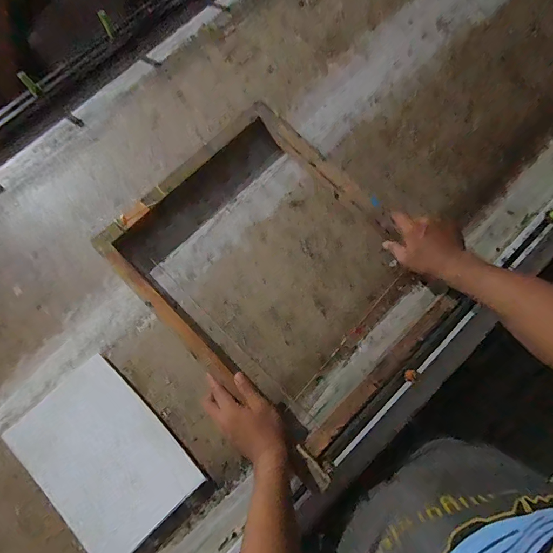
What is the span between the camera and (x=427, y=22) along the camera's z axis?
0.749 m

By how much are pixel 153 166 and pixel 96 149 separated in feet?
0.366

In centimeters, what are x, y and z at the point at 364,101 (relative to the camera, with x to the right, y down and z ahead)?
(17.1, -34.1, 72.6)

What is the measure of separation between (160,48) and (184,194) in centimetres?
33.4

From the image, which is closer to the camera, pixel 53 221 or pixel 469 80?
pixel 53 221

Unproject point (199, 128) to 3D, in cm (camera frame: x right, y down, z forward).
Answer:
(-14.8, -28.5, 71.5)

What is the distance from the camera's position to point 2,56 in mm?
914

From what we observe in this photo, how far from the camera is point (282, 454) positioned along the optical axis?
50.5 cm

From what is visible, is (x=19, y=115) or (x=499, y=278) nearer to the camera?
(x=499, y=278)

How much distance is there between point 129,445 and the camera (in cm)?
58.9

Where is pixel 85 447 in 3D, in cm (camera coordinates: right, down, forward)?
(-29.9, 26.7, 58.0)

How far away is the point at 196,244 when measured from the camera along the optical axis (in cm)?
66.7

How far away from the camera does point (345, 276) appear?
0.657 meters

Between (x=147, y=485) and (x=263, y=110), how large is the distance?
65.6 cm

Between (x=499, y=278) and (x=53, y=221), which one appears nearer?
(x=499, y=278)

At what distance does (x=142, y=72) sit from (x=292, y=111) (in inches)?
12.31

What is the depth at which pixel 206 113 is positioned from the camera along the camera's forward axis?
2.381ft

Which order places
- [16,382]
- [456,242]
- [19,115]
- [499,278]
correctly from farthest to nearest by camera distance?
[19,115] → [16,382] → [456,242] → [499,278]

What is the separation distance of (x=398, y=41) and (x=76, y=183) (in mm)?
680

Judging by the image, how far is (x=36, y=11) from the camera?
916 mm

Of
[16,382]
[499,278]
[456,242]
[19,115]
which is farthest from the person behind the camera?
[19,115]

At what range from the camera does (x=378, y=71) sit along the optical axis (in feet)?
2.390

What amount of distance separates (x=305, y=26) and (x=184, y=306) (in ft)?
1.983
